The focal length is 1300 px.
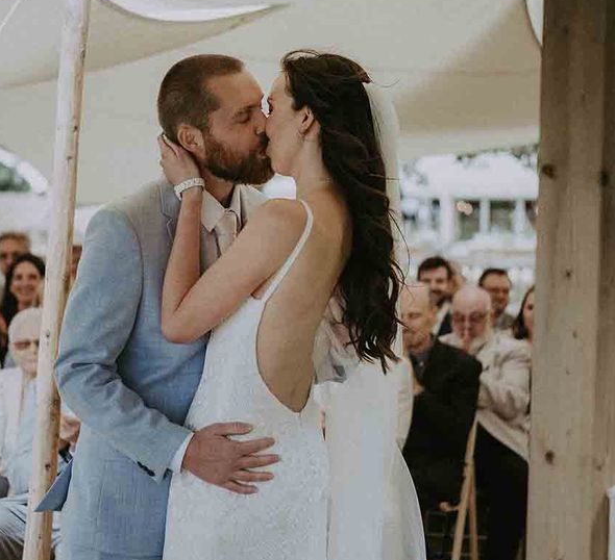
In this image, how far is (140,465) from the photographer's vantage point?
9.23 ft

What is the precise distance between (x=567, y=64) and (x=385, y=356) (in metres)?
0.78

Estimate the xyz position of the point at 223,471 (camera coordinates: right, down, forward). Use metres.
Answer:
(-0.18, 0.40, 2.76)

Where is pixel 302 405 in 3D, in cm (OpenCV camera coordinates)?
(-1, 28, 289)

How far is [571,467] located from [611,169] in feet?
2.23

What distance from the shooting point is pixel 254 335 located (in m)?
2.74

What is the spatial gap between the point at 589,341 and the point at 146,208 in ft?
3.34

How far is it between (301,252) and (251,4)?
337cm

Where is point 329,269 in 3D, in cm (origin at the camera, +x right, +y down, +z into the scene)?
(5, -2, 277)

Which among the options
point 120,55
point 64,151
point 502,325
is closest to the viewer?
point 64,151

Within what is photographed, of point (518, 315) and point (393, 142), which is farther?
point (518, 315)

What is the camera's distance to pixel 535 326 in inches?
117

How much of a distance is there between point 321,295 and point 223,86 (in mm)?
505

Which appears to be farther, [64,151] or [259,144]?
[64,151]

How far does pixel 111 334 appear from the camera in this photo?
2.72 metres

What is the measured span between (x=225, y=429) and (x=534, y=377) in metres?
0.74

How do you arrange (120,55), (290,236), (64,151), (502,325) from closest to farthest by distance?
1. (290,236)
2. (64,151)
3. (120,55)
4. (502,325)

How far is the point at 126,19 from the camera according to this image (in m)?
6.14

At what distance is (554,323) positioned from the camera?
293cm

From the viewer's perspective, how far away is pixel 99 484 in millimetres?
2832

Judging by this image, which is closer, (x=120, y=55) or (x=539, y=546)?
(x=539, y=546)

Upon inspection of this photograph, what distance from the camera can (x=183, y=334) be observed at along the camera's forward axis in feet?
8.83

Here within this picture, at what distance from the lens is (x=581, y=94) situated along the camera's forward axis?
2880 millimetres
